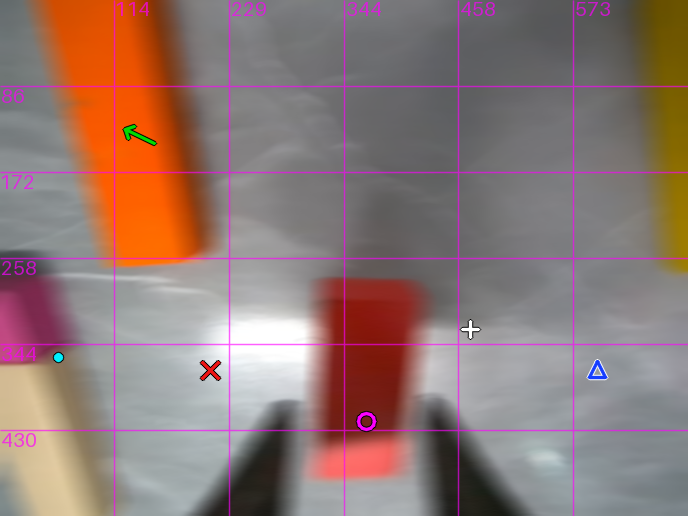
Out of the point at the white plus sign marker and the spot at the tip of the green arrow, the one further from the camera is the point at the white plus sign marker.
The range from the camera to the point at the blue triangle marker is 125 mm.
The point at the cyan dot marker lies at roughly 122 mm from the camera.
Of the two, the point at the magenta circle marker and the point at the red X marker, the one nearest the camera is the point at the magenta circle marker.
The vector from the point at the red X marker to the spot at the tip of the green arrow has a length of 93 mm.
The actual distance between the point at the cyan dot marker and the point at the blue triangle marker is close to 229 mm.
